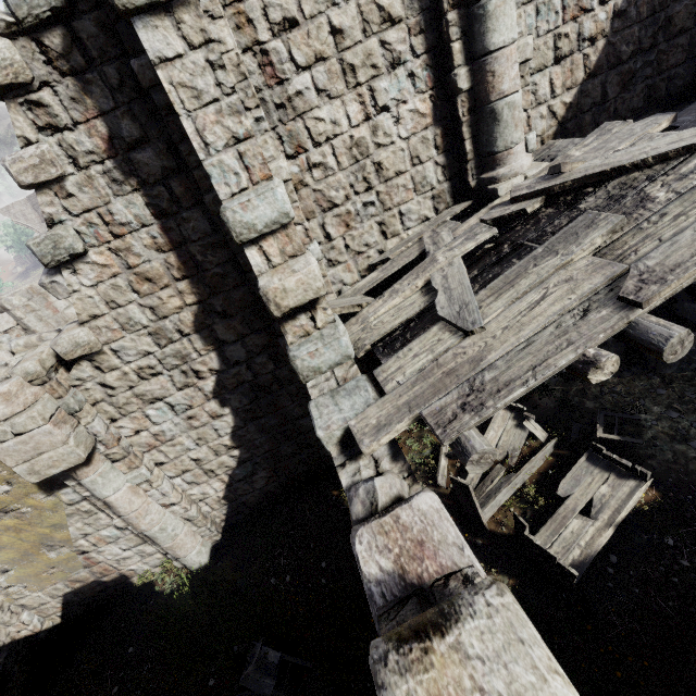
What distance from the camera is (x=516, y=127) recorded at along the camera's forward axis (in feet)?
18.5

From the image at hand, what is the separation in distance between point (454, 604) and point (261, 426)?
6.44 meters

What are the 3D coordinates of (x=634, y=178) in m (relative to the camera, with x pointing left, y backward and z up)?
(-3.60, -4.37, 2.12)

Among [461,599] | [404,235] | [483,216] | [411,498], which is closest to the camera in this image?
[461,599]

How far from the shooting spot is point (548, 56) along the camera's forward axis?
19.2 feet

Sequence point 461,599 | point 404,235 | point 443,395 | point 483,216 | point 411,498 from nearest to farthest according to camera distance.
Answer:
point 461,599, point 411,498, point 443,395, point 483,216, point 404,235

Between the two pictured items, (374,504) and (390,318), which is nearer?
(374,504)

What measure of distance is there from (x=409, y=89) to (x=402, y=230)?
2149 mm

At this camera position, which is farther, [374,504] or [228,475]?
[228,475]

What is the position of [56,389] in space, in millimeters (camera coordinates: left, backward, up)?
(4952, -5902, -710)

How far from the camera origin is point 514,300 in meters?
3.83

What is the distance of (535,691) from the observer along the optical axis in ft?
4.75

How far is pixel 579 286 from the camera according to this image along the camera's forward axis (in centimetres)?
350

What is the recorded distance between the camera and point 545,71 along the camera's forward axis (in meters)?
5.95

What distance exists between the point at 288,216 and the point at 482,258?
107 inches

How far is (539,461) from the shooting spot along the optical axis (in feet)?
22.1

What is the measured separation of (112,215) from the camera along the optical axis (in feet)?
17.3

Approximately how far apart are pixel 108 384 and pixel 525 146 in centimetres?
865

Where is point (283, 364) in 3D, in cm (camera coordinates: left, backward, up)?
(133, -718, -35)

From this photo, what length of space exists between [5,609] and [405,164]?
1303 centimetres

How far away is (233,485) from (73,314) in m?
7.56

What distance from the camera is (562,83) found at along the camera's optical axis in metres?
6.11
